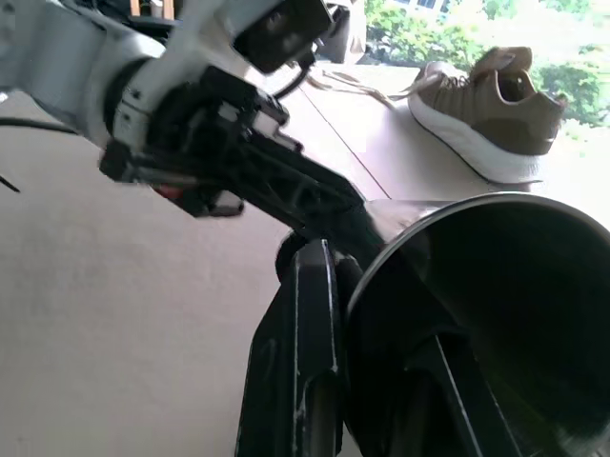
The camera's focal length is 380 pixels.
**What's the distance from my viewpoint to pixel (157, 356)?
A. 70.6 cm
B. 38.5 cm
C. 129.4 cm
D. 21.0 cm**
D

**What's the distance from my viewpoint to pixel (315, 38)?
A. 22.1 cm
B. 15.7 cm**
B

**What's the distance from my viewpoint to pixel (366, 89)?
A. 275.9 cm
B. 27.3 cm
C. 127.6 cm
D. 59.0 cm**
D

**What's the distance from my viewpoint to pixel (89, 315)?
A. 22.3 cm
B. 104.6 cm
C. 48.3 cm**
A

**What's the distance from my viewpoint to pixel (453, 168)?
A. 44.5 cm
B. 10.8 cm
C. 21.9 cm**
A

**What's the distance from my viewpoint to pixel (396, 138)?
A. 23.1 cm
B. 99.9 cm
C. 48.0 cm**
C

